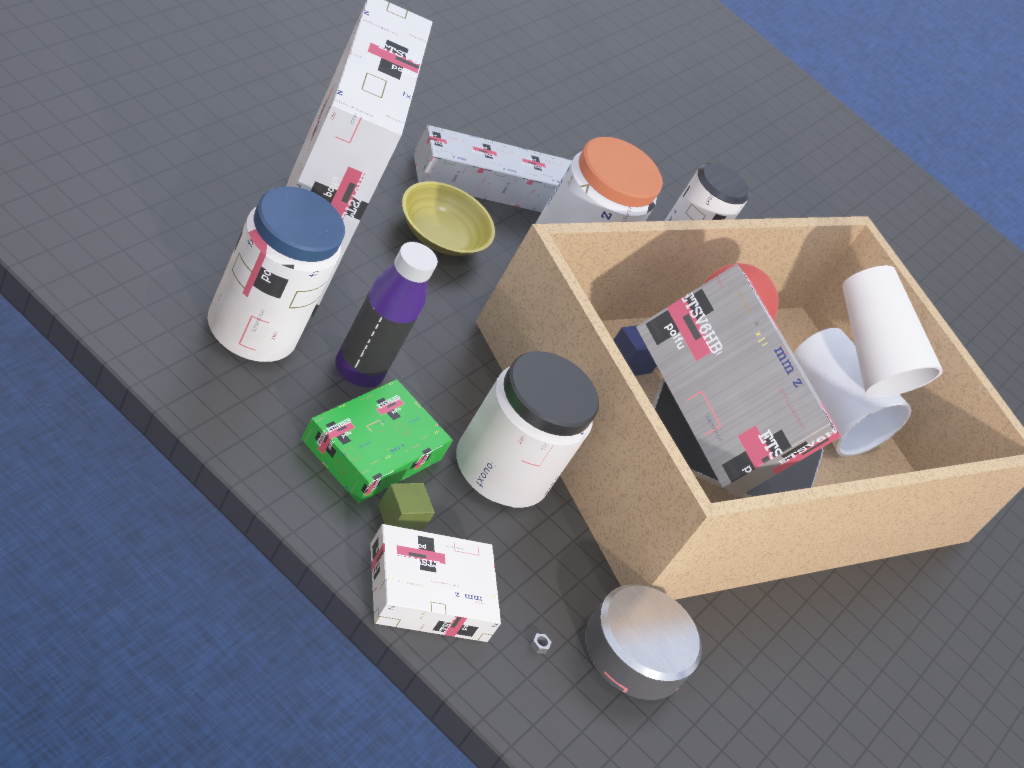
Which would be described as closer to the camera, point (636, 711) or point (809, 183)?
point (636, 711)

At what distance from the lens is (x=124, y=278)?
51.11 inches

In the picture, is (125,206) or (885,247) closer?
(125,206)

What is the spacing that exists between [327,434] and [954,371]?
604 mm

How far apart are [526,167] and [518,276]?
0.21m

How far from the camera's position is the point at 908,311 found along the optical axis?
1446 millimetres

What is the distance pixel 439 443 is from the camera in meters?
1.28

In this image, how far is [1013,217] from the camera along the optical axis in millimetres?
3905

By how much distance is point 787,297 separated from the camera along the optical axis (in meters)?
1.63

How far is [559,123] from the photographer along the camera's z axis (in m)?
1.70

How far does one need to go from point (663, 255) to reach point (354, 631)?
47.3 centimetres

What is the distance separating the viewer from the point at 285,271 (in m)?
1.22

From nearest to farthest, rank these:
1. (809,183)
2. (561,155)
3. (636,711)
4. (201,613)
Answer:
(636,711) < (561,155) < (809,183) < (201,613)

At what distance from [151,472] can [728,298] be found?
122.3 centimetres

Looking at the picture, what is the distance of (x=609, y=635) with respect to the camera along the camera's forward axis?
1.22m

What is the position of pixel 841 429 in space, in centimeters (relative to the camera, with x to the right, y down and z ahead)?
(29.5, 4.1, 148.4)

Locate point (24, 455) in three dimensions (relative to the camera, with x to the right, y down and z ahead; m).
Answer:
(-0.669, 0.098, 2.273)

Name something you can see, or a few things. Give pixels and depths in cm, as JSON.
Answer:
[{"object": "can", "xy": [643, 642], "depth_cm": 122.3}, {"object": "box", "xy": [434, 583], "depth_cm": 118.9}]
